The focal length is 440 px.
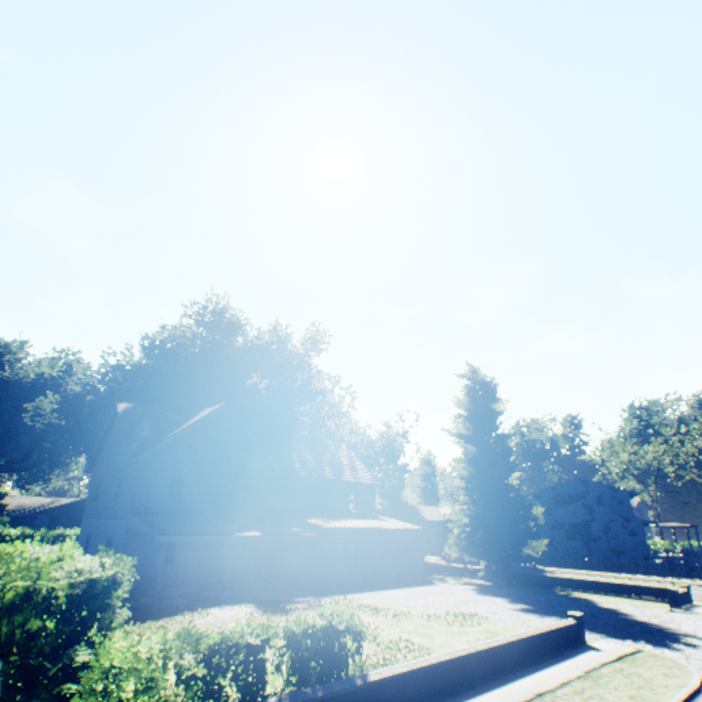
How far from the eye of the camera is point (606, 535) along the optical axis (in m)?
45.1

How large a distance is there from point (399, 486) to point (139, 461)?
58783 millimetres

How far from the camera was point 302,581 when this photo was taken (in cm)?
2615

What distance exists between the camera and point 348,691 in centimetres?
780

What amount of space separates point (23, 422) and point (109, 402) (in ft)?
70.8

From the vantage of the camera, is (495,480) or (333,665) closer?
(333,665)

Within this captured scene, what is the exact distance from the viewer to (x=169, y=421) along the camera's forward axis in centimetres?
3033

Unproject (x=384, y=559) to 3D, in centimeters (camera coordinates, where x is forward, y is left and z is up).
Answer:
(2921, -225, -1455)

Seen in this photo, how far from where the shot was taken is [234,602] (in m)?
19.6

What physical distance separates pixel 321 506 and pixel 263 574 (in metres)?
6.70

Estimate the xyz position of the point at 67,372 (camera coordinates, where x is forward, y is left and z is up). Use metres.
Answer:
(56.54, 38.08, -3.14)

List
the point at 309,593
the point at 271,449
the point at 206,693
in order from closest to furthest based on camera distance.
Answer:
the point at 206,693 → the point at 309,593 → the point at 271,449

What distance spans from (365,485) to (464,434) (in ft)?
31.0

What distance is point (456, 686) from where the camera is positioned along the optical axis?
9774 mm

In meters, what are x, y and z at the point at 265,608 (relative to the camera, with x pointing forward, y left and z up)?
(18.34, 3.77, -11.47)

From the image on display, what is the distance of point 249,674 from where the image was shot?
734cm

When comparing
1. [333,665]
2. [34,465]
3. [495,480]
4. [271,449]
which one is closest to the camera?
[333,665]

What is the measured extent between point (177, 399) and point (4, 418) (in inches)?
1301

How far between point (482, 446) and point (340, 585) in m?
14.0

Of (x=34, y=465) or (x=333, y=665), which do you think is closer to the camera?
(x=333, y=665)

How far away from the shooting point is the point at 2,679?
516cm

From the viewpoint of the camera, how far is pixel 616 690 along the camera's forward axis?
33.1 ft

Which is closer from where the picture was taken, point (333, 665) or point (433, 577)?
point (333, 665)
